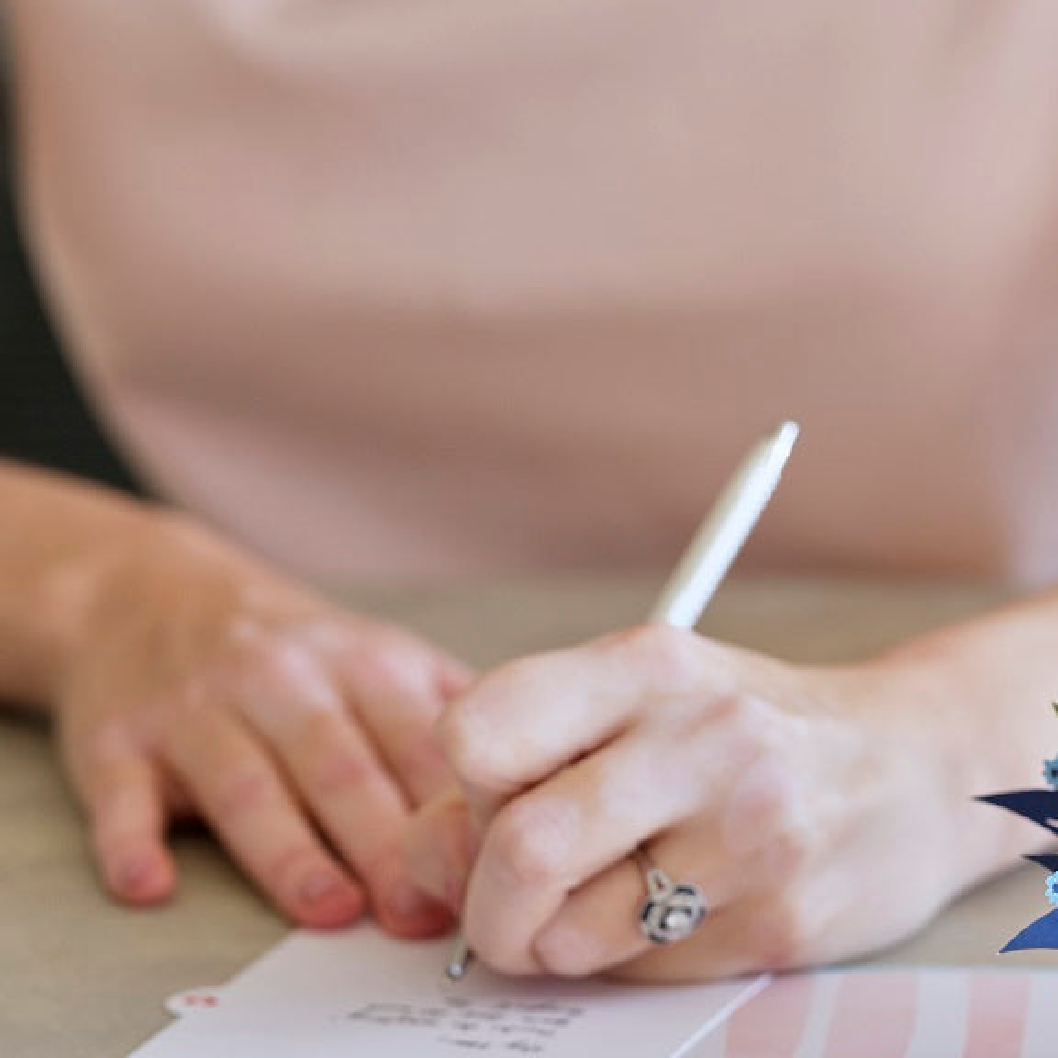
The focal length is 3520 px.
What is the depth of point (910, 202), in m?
1.044
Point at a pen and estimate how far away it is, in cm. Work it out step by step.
Pixel: (706, 562)
Edges: (447, 976), (788, 419)
Apparent size = sqrt((788 - 447)^2 + (976 - 419)^2) = 653 px
Real size ≈ 13.8 cm
Distance = focal length * real size / apparent size = 3520 * 13.8 / 653 = 74.4 cm
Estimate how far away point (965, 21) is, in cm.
104.3
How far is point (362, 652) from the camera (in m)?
0.845
